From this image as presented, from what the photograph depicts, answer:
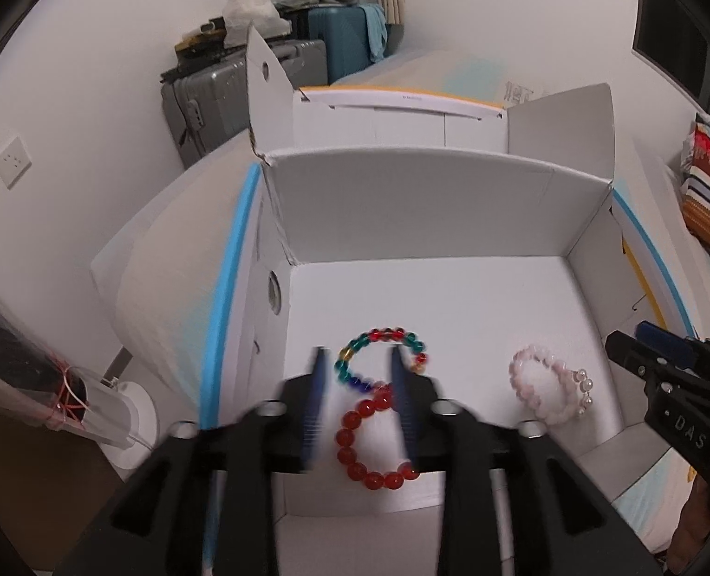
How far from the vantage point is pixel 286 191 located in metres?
0.199

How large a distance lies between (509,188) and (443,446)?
0.718 feet

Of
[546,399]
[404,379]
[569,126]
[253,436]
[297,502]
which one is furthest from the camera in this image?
[569,126]

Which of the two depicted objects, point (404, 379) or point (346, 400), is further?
point (346, 400)

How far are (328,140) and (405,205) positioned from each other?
22.2cm

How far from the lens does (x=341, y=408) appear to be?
7.83 inches

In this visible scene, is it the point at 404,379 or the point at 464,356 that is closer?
the point at 404,379

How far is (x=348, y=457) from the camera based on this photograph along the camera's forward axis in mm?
173

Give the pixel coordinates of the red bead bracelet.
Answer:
(375, 441)

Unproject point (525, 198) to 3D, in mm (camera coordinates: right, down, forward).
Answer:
(152, -80, 213)

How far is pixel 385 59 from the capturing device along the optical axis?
0.806 meters

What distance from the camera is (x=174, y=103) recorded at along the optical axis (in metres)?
0.489

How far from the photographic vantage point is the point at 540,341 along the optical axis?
225mm

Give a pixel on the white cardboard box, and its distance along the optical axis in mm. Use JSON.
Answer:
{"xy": [406, 207], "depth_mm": 222}

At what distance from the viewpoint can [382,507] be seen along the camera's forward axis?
6.17 inches

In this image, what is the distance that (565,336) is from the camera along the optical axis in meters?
0.225

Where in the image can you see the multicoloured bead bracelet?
(382, 357)

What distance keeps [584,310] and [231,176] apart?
0.476 meters

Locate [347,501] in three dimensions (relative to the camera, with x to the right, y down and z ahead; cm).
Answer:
(-0.6, 15.1, 16.0)

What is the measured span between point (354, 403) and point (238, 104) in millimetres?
644
